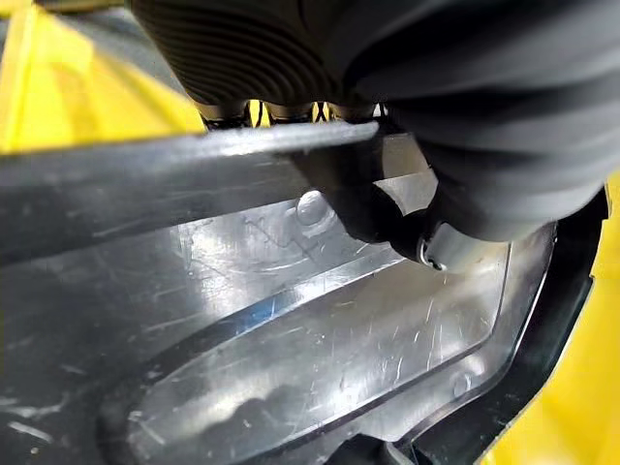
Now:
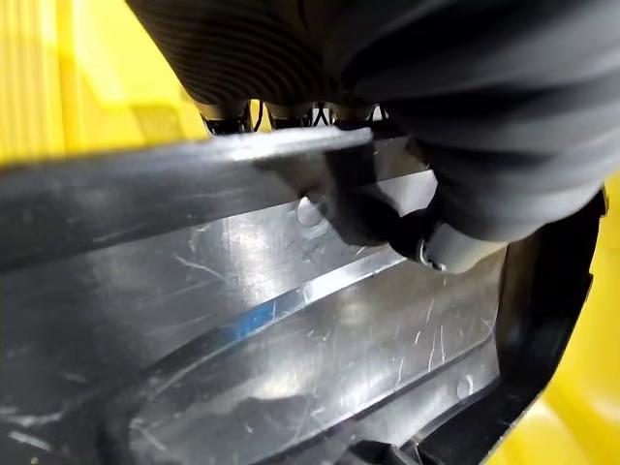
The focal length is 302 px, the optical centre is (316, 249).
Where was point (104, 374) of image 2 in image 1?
moved
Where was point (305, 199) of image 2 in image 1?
moved
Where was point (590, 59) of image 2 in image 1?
on the gripper
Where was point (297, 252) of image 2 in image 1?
[296, 250]
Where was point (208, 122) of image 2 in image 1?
on the gripper
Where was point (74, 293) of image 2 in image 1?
moved
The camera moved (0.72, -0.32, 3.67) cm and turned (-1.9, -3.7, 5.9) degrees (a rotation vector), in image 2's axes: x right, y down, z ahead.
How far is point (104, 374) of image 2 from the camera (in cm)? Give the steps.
Same point in image 1: it moved, so can't triangulate
Estimated depth ≈ 8.5 cm
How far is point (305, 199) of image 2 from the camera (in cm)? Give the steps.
Same point in image 1: it moved, so can't triangulate
Estimated depth ≈ 9.8 cm
